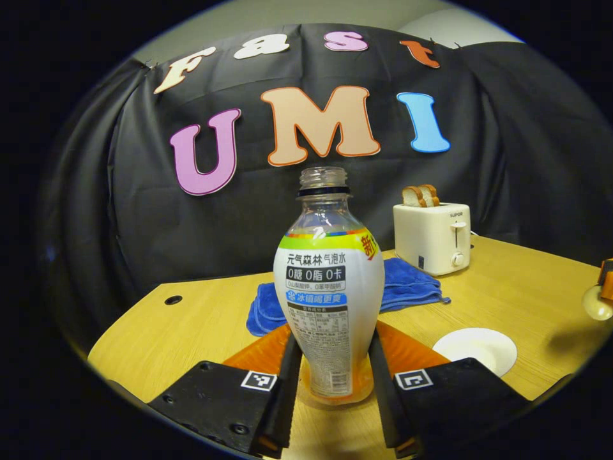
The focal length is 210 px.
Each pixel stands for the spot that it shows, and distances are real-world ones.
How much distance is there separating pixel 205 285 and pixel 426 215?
58.9cm

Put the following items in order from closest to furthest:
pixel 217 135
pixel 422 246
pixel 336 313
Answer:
pixel 336 313
pixel 422 246
pixel 217 135

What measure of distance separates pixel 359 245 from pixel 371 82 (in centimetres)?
83.3

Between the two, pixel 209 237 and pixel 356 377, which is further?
pixel 209 237

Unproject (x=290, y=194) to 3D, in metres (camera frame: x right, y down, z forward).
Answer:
(-0.049, -0.121, 0.607)

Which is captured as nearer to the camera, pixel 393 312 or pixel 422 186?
pixel 393 312

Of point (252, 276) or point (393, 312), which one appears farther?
point (252, 276)

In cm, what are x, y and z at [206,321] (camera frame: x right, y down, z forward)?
(-19.8, 19.2, 31.9)

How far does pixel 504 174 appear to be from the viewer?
544 millimetres

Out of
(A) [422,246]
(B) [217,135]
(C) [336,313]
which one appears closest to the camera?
(C) [336,313]

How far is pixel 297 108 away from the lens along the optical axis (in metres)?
0.553

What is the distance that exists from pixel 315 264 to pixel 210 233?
23.70 inches

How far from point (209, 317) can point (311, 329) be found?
349mm

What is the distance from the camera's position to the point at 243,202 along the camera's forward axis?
0.595 meters

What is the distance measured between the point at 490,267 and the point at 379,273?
1.490 ft

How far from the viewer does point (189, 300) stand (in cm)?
41.6

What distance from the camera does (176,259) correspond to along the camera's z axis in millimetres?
584

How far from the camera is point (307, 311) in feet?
0.270

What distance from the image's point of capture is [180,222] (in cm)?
57.4

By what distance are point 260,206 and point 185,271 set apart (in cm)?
36.4

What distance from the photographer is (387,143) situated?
1.979 feet

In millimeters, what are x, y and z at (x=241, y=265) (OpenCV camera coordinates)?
(-211, 127, 626)

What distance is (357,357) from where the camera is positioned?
0.091m
